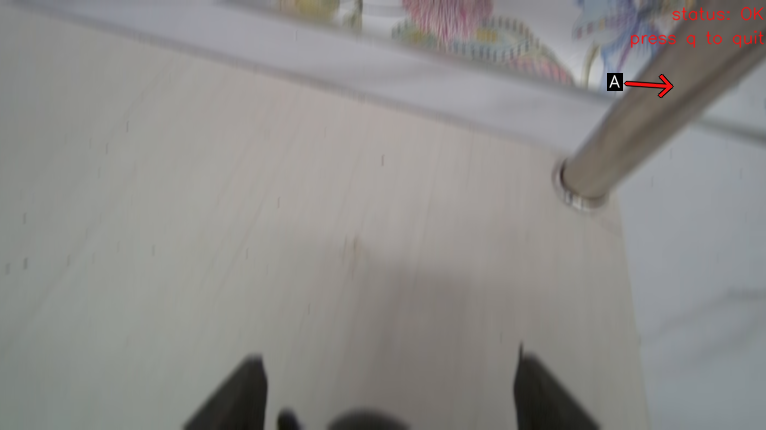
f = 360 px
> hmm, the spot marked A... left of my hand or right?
right
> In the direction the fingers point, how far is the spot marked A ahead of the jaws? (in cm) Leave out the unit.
7.7
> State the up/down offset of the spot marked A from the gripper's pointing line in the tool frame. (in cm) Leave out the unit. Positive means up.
+5.0
